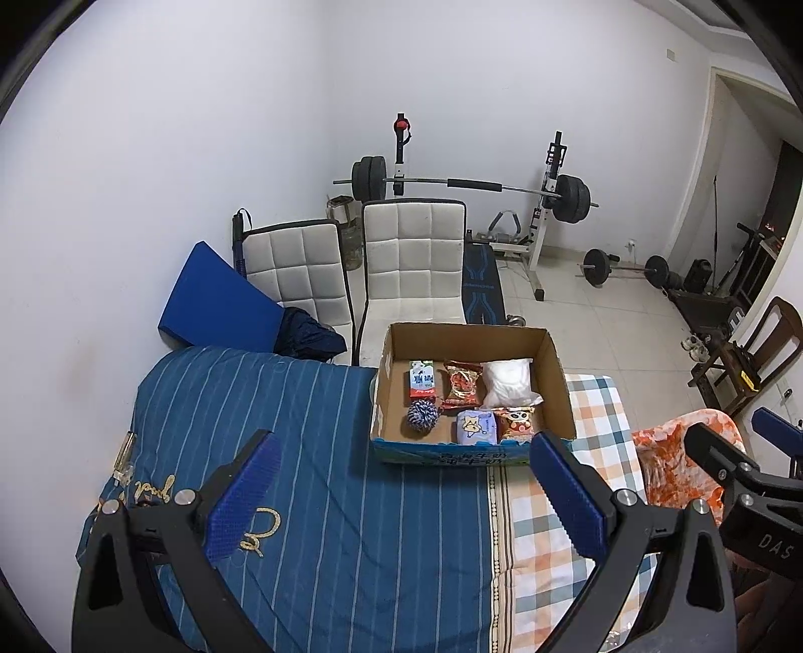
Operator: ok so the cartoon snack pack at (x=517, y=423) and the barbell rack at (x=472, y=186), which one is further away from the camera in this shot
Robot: the barbell rack
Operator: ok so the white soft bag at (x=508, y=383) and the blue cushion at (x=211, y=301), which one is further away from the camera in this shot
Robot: the blue cushion
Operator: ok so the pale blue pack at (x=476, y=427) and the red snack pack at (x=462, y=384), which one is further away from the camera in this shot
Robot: the red snack pack
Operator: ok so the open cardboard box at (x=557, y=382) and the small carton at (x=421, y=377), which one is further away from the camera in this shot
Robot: the small carton
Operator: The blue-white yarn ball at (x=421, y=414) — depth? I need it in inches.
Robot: 21.1 inches
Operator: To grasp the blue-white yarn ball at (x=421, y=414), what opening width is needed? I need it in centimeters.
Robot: 5.5 centimeters
